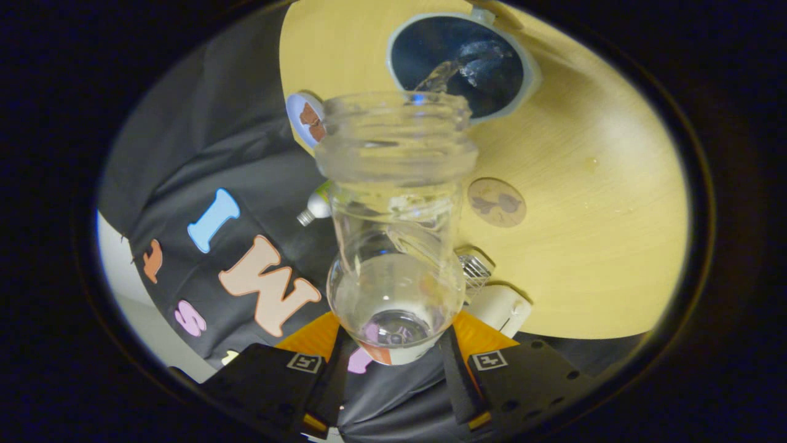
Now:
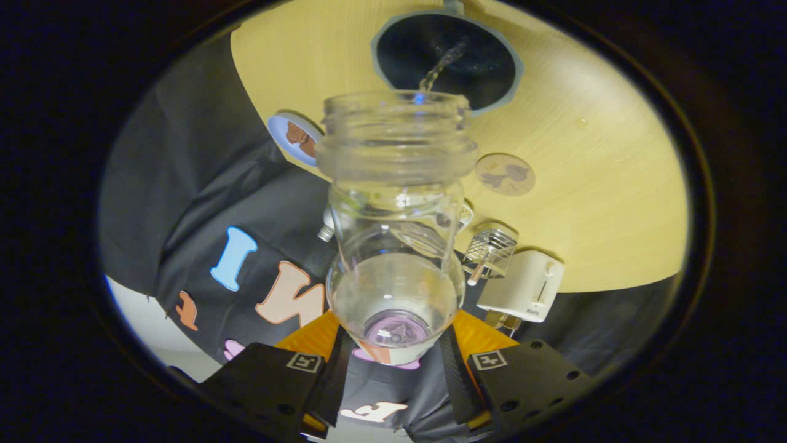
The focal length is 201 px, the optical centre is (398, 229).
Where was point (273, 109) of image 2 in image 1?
[296, 87]
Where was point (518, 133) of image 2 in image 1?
[521, 161]
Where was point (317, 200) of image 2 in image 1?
[309, 184]
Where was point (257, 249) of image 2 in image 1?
[238, 217]
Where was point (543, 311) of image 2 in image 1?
hidden
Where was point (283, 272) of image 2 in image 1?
[256, 247]
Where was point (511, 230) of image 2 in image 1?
[489, 261]
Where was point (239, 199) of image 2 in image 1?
[238, 165]
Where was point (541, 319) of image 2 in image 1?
hidden
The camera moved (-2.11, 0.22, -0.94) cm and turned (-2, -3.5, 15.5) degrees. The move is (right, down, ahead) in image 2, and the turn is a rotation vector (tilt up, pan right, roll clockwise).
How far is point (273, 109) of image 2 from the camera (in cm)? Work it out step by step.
Same point in image 1: (296, 87)
Lens distortion: too large to triangulate
Depth by eye ≈ 30.6 cm
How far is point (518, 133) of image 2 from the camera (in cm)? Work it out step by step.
Same point in image 1: (521, 161)
Lens distortion: too large to triangulate
Depth by eye ≈ 17.1 cm
